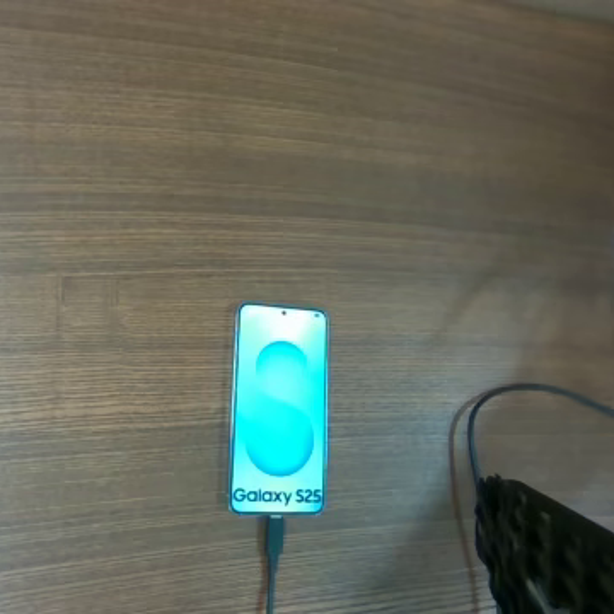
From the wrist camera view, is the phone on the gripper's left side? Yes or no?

no

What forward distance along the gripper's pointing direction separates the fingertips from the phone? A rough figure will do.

roughly 27 cm

